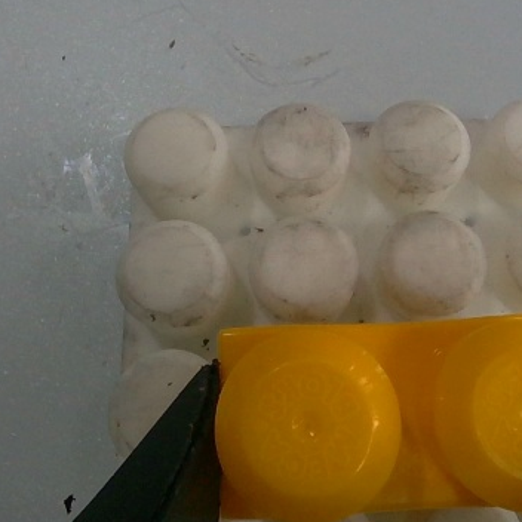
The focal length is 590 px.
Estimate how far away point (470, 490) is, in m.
0.08
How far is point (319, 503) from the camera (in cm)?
7.5
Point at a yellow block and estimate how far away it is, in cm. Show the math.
Position in the image: (343, 418)
Edge pixels: (410, 324), (418, 508)
Apparent span = √((418 − 410)² + (508 − 324)²) = 184 px
True span ≈ 2.6 cm
Depth = focal length × true span ÷ apparent span = 590 × 2.6 ÷ 184 = 8.3 cm
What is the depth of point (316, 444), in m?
0.08
